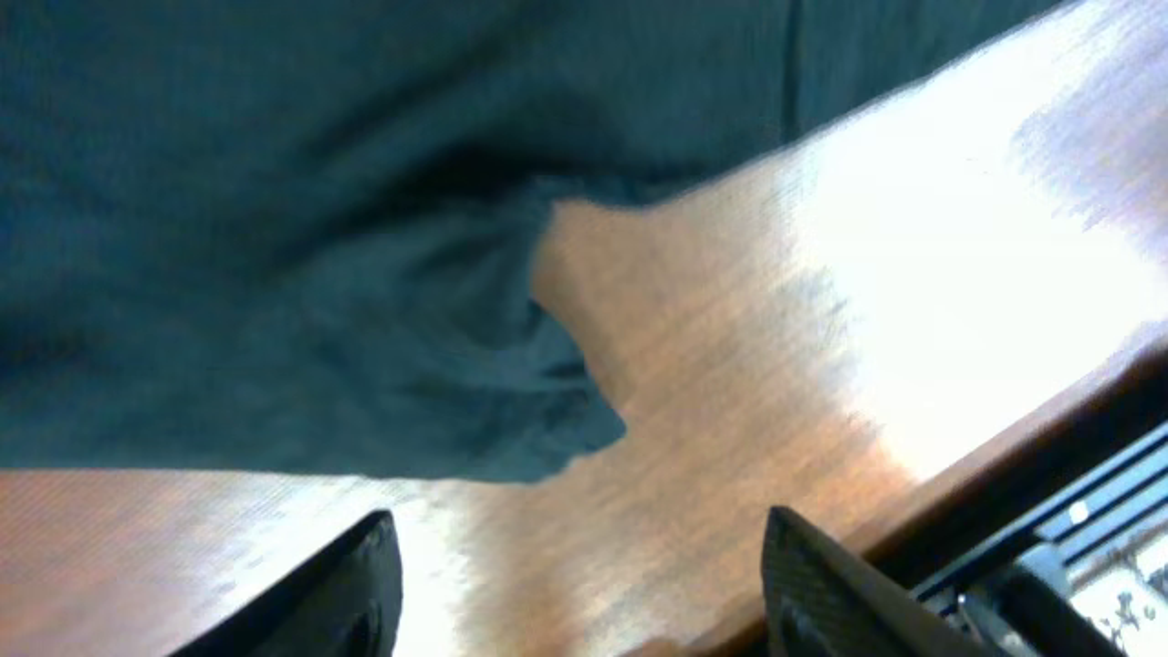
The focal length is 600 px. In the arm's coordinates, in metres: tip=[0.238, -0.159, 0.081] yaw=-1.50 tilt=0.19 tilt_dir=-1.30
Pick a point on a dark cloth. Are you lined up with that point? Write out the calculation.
Dark cloth: pixel (289, 163)
Going straight down, the gripper lands at: (528, 326)
Gap right in the picture ≈ -0.058 m
Gap up in the picture ≈ 0.047 m
Picture right, in the arm's axes = (cos(yaw), sin(yaw)) = (cos(-1.50), sin(-1.50)) = (0.071, -0.997)
Picture up, in the arm's axes = (-sin(yaw), cos(yaw)) = (0.997, 0.071)
Move = gap right * picture right + gap up * picture up = -0.058 * (0.071, -0.997) + 0.047 * (0.997, 0.071) = (0.043, 0.061) m
Goal = tip + move = (0.238, -0.159) + (0.043, 0.061) = (0.281, -0.098) m
Distance to move = sqrt(0.043^2 + 0.061^2) = 0.075 m
Lined up (within 0.02 m)? 0.075 >= 0.02, so no
